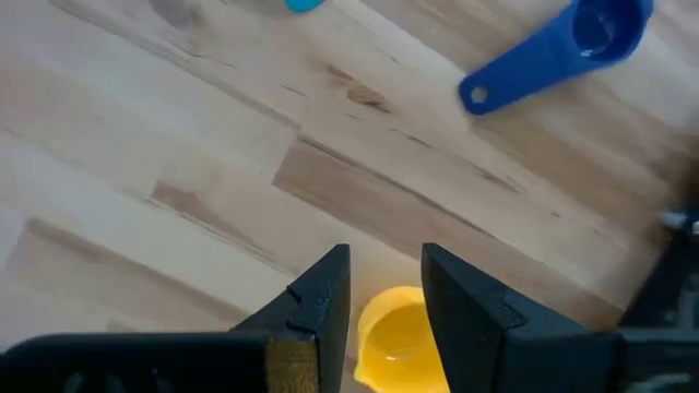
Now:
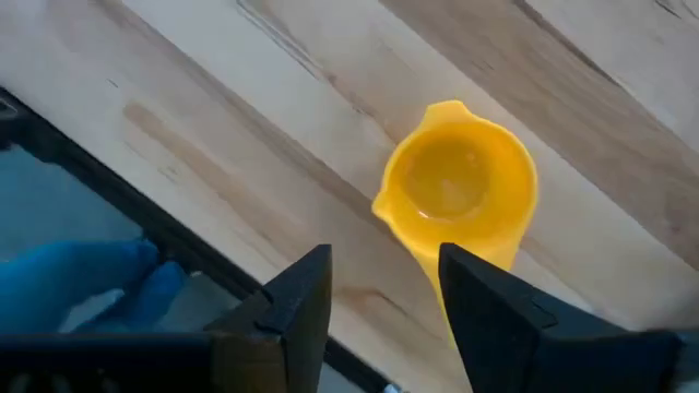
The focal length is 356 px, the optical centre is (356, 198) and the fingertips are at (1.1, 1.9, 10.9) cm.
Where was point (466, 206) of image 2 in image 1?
[419, 343]
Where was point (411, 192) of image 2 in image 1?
[380, 345]
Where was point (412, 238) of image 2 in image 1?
[389, 389]
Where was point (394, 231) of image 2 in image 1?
[374, 389]
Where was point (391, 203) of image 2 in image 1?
[369, 368]
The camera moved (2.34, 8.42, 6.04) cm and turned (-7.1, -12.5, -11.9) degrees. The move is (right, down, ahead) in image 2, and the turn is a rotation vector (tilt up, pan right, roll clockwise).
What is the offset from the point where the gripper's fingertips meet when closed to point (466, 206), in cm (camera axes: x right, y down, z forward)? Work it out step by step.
In image 1: (419, 343)
Lens distortion: small
Without the rotation = (419, 343) rotated by (7.1, 12.5, 11.9) degrees = (470, 318)
Parallax in y = 318 − 206 = 112 px
Pixels from centre = 318 − 198 = 120 px
Depth = (focal length × move down − pixels from centre × move ahead) ÷ parallax = (356 × 8.42 − 120 × 6.04) ÷ 112 = (2997.52 − 724.8) ÷ 112 = 2272.72 ÷ 112 = 20.3 cm
Right of the camera = (x − centre x) × depth ÷ focal length = (466 − 356) × 20.3 ÷ 356 = 6.3 cm
Down from the camera = (y − centre y) × depth ÷ focal length = (206 − 198) × 20.3 ÷ 356 = 0.5 cm
Offset = (right, down, depth) − fingertips = (6.3, 0.5, 20.3) − (1.1, 1.9, 10.9) = (5.2, -1.4, 9.4) cm
Is that point where the fingertips would close? no
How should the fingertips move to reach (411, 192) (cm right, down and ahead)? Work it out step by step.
In image 1: (380, 345)
Lens distortion: small
Without the rotation = (380, 345) rotated by (7.1, 12.5, 11.9) degrees = (431, 309)
Parallax in y = 309 − 192 = 117 px
Pixels from centre = 309 − 198 = 111 px
Depth = (focal length × move down − pixels from centre × move ahead) ÷ parallax = (356 × 8.42 − 111 × 6.04) ÷ 117 = (2997.52 − 670.44) ÷ 117 = 2327.08 ÷ 117 = 19.9 cm
Right of the camera = (x − centre x) × depth ÷ focal length = (411 − 356) × 19.9 ÷ 356 = 3.1 cm
Down from the camera = (y − centre y) × depth ÷ focal length = (192 − 198) × 19.9 ÷ 356 = -0.3 cm
Offset = (right, down, depth) − fingertips = (3.1, -0.3, 19.9) − (1.1, 1.9, 10.9) = (2.0, -2.2, 9.0) cm
Is that point where the fingertips would close? no
